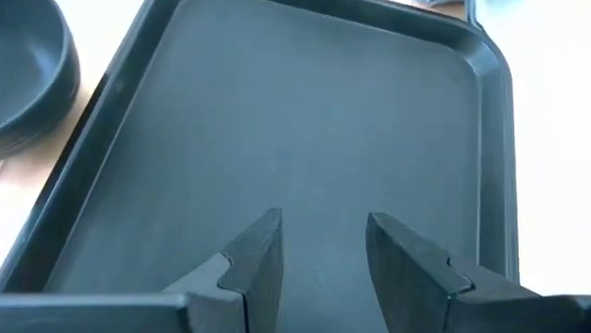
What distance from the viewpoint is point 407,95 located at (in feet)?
1.262

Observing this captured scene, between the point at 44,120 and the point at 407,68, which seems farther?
the point at 407,68

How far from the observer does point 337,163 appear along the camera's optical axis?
340 mm

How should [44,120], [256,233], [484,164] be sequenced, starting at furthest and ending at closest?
[484,164] → [44,120] → [256,233]

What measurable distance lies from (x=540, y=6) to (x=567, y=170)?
282mm

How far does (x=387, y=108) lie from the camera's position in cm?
37.5

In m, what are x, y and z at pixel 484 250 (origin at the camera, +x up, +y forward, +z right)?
(-0.076, 0.305, 0.170)

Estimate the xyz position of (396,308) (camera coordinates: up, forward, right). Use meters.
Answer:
(-0.035, 0.084, 0.025)

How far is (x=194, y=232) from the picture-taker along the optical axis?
0.962 feet

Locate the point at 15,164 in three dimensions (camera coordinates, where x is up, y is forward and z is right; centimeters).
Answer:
(0.2, 29.5, -24.6)

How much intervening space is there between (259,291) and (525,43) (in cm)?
54.8

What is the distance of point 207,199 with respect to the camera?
306 millimetres

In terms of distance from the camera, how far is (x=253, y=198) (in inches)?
12.34

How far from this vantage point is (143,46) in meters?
0.340

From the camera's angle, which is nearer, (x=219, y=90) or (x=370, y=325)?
(x=370, y=325)

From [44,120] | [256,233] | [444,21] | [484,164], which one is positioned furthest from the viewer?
[444,21]

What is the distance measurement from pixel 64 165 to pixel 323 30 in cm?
30.6

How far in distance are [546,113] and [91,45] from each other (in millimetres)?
532

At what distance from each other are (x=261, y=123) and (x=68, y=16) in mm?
250

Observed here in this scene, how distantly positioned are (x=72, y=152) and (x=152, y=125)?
2.92 inches

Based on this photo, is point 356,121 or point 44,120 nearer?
point 44,120

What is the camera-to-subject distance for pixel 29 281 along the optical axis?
244 mm

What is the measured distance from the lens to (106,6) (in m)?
0.385
